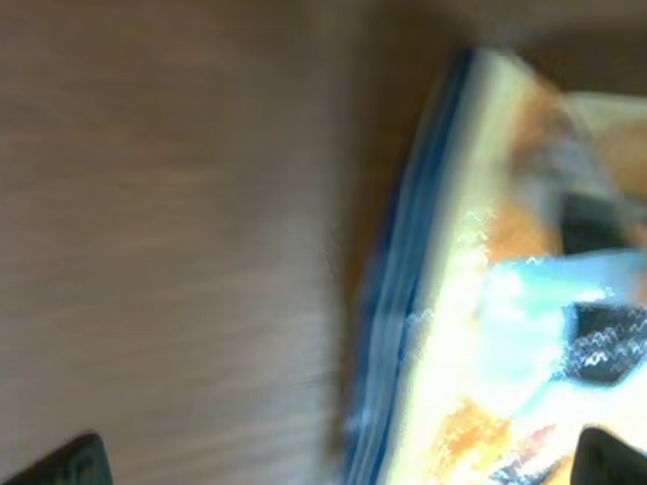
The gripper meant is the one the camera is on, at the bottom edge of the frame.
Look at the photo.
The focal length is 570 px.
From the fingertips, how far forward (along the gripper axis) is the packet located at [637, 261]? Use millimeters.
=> around 32 millimeters
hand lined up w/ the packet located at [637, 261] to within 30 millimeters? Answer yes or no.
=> no
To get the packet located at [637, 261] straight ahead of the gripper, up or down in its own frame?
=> up
